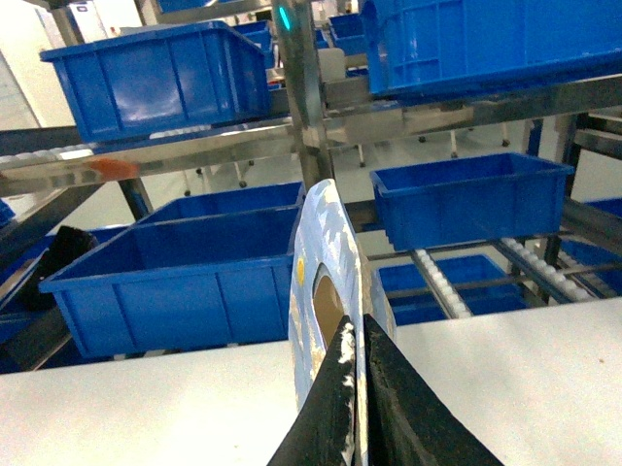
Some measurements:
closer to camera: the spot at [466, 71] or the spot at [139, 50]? The spot at [466, 71] sits closer.
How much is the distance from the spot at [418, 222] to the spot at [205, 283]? Around 56.4 cm.
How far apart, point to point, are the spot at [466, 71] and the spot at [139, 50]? Around 57.8 cm.
